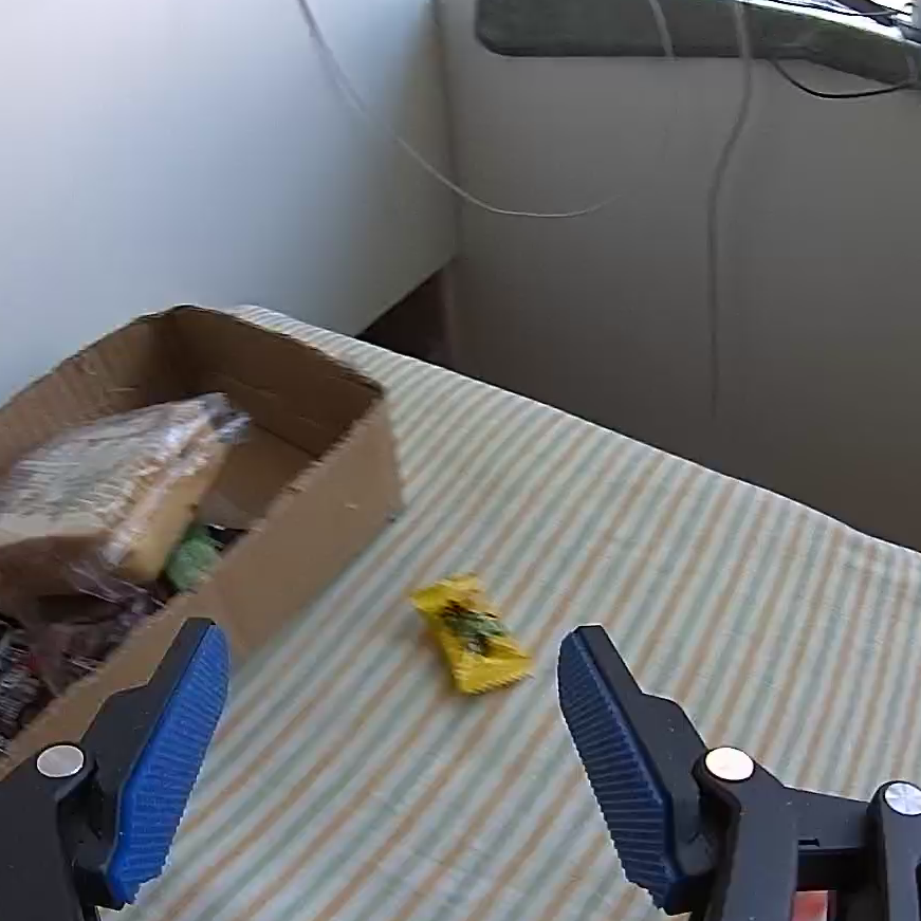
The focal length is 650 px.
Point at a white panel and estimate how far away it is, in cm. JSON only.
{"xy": [15, 118], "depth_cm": 29.4}
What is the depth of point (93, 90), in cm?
32.7
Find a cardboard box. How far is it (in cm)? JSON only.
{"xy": [321, 531], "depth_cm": 24.3}
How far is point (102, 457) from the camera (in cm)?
25.1
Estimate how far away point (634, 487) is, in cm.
27.9
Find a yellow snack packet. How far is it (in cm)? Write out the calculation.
Location: (472, 637)
Edges: (435, 651), (501, 621)
Size in pixels = √((501 - 435)² + (651 - 621)²) = 72 px
Real size ≈ 2.7 cm
Distance from the camera = focal length · real size / size in pixels = 650 · 2.7 / 72 = 24.4 cm
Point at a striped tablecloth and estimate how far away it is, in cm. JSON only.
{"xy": [754, 646], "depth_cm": 21.6}
